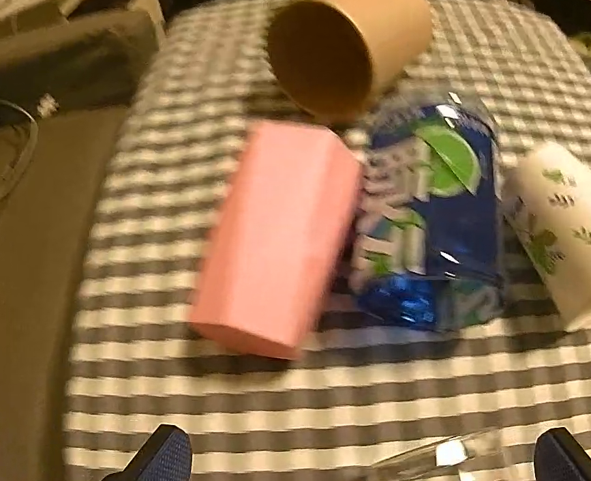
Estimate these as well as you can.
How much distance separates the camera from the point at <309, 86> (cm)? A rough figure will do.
28
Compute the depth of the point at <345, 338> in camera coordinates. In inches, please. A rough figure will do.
8
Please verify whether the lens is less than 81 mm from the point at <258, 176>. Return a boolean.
False
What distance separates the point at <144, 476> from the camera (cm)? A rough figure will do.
8
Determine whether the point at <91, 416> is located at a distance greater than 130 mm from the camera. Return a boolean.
True
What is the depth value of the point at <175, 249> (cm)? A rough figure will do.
23
